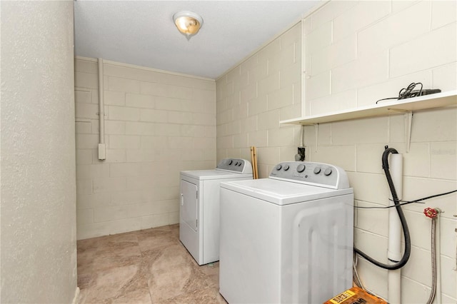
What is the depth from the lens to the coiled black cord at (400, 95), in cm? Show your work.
Edge pixels: (375, 101), (422, 88)
Physical size across the line of sight ≈ 26.8 cm
Size in pixels = √((422 - 375)² + (101 - 88)²) = 49 px
Focal length ≈ 210 px
Depth = focal length × physical size / size in pixels = 210 × 26.8 / 49 = 114.9 cm
